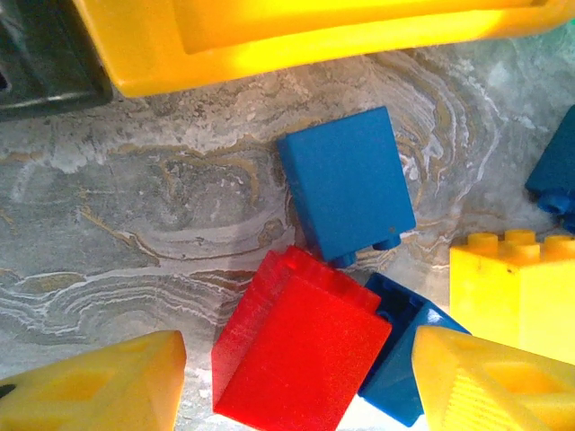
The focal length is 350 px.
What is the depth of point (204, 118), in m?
0.105
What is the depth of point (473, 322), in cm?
12.4
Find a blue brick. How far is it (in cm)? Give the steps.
Pixel: (400, 355)
Opposite edges: (365, 399), (423, 297)
Size in pixels = √((423 - 365)² + (399 - 297)²) = 117 px
True size ≈ 3.4 cm
Distance = focal length × true size / size in pixels = 350 × 3.4 / 117 = 10.2 cm
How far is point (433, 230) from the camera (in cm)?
12.7
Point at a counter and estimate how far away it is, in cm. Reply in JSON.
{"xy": [135, 233], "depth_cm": 10.4}
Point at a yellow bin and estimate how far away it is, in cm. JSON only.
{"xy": [296, 36], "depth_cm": 7.4}
